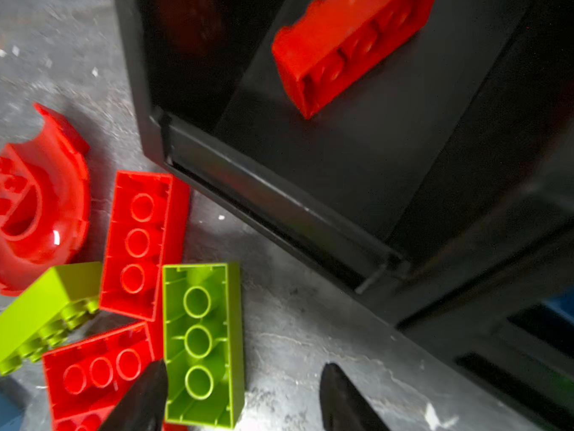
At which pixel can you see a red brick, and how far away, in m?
[351, 33], 0.110 m

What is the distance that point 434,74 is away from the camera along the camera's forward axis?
5.38 inches

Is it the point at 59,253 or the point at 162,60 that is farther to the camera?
the point at 59,253

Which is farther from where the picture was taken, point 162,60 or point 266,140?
point 266,140

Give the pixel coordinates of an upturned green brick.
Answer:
[203,340]

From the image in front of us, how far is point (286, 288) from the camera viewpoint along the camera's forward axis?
139 mm

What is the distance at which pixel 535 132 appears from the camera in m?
0.069

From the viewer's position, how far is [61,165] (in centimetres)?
14.5

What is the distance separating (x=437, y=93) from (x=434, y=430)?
0.134 meters

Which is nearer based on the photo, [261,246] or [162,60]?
[162,60]

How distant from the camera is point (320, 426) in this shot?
5.27 inches

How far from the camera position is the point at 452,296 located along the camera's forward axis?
8.3cm

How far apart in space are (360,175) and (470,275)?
68 mm

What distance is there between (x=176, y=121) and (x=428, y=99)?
0.110 metres

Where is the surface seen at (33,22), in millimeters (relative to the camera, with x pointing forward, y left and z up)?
(170, 174, 125)

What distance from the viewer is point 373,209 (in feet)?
0.439

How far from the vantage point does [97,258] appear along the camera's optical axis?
152 mm

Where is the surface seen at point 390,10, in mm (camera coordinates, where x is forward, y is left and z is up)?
(116, -38, 74)

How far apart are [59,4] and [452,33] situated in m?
0.233
